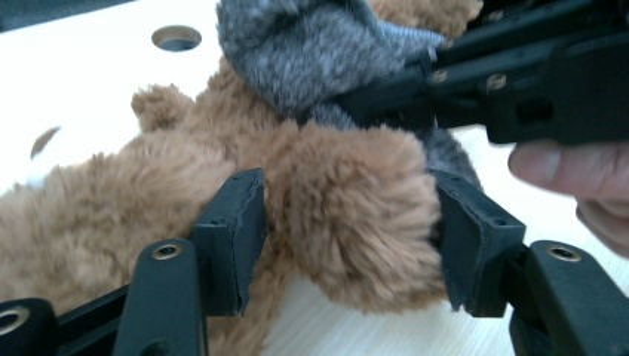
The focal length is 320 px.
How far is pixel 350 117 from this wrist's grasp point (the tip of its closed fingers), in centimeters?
4.0

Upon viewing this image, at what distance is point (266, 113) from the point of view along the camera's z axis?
0.456 ft

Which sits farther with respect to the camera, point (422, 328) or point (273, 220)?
point (422, 328)

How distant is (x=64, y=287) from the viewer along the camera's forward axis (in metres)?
0.094

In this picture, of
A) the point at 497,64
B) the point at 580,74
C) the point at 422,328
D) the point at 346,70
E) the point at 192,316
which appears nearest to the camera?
the point at 192,316

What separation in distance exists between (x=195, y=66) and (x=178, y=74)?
2.0cm

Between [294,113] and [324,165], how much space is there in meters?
0.052

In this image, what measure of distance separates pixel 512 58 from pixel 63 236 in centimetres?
15.4

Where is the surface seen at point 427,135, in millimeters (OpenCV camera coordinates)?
(45, -17, 128)

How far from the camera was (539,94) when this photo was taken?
0.299 ft

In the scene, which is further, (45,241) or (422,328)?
(422,328)

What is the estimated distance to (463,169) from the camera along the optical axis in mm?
130

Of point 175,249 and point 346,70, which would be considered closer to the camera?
point 175,249

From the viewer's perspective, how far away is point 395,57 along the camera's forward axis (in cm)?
12.9

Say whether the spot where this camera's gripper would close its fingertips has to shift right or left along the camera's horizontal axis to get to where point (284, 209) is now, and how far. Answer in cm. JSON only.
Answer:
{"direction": "left", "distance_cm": 2.0}

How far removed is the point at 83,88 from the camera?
0.280 meters

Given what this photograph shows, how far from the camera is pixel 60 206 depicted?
0.335 feet

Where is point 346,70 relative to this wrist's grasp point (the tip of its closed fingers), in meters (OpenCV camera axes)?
(0.003, -0.050, 0.013)

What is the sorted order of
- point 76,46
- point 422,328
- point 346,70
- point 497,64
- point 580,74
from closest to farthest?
point 580,74 → point 497,64 → point 346,70 → point 422,328 → point 76,46

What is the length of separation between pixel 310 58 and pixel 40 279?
0.116 meters

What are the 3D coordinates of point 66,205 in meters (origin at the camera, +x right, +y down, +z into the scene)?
(-0.079, 0.009, 0.102)

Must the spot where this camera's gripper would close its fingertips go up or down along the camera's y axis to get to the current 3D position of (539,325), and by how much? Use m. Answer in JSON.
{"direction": "down", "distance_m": 0.021}

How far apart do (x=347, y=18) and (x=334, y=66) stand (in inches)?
0.74

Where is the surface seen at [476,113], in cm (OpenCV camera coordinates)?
(5.4, -2.1, 10.6)

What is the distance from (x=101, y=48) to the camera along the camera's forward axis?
31.3cm

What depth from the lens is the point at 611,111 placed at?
86 mm

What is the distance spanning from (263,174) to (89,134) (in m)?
0.221
